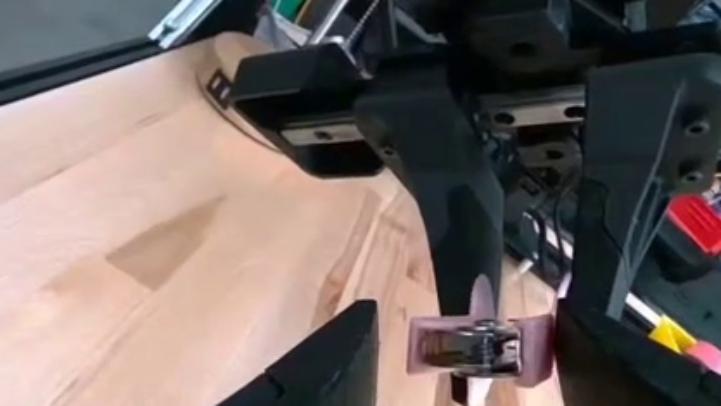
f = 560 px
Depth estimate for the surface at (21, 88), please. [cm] I'd say 36.3 cm.
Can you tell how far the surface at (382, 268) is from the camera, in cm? 45.6 cm.
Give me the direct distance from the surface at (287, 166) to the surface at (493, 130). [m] roughly 0.336 m
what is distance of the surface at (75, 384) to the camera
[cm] Looks like 24.3 cm.
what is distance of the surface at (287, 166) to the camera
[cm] Roughly 48.7 cm from the viewpoint.
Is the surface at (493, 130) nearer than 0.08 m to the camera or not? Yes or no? no
